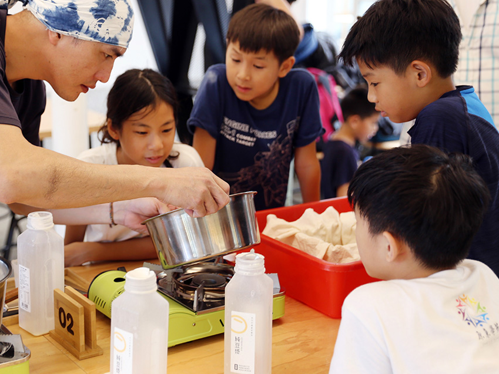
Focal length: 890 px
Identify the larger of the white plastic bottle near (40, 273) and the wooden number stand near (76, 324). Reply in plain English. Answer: The white plastic bottle, I'd say.
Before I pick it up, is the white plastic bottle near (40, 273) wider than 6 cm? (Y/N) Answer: Y.
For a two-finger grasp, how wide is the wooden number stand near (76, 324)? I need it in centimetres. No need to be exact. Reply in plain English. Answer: roughly 8 cm
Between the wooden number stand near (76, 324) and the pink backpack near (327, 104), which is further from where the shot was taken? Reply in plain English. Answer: Looks like the pink backpack.
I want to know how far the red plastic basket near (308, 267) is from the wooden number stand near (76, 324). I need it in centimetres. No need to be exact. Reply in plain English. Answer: I get 49 cm.
